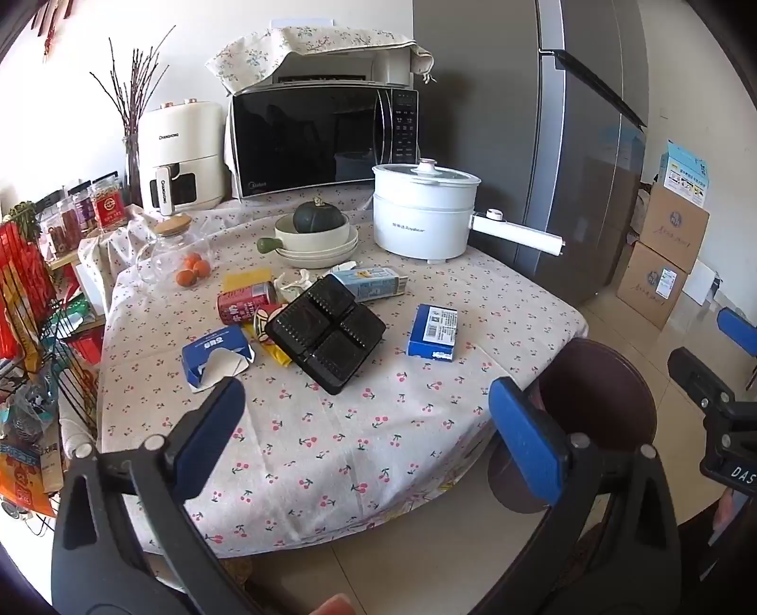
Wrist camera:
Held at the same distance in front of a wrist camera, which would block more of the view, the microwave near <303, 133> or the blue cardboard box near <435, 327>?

The microwave

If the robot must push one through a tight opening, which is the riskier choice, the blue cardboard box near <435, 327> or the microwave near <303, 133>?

The microwave

